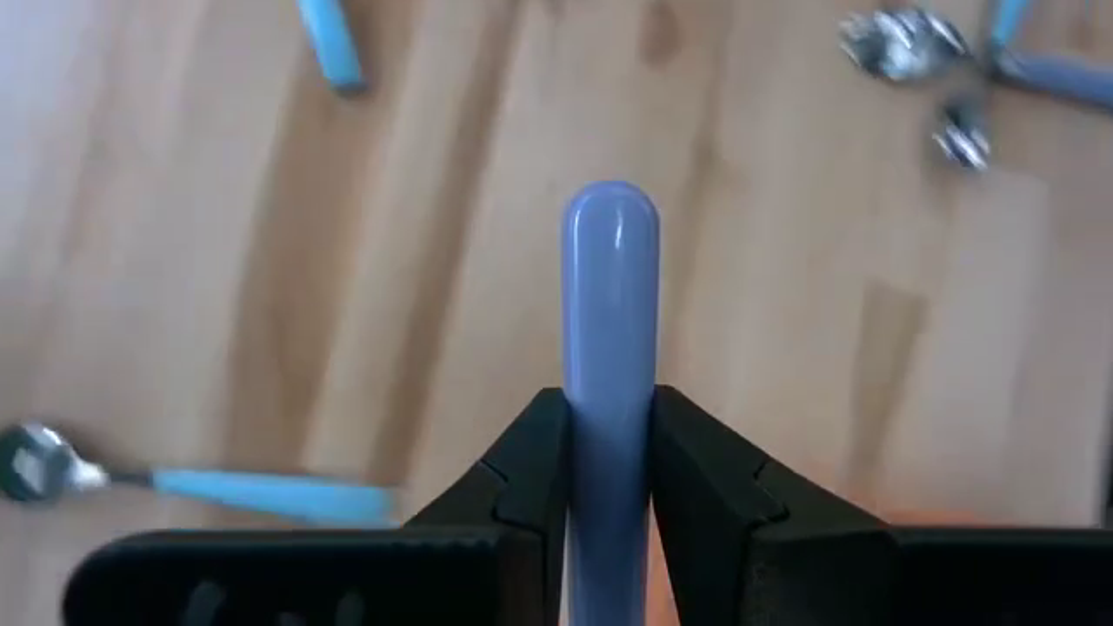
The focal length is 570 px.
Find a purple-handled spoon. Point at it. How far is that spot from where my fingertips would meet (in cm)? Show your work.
Where the fingertips would meet: at (612, 416), depth ≈ 11.0 cm
Purple-handled spoon: at (609, 296), depth ≈ 9.4 cm
Ahead = object depth - fingertip depth = 9.4 - 11.0 = -1.6 cm
Right of the fingertips ≈ -0.2 cm
Down from the fingertips ≈ -2.3 cm
Distance = sqrt(ahead^2 + right^2 + down^2) = sqrt((-1.6)^2 + (-0.2)^2 + (-2.3)^2) = 2.8 cm
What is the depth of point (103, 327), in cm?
22.1
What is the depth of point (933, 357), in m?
0.258
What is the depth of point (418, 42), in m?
0.244
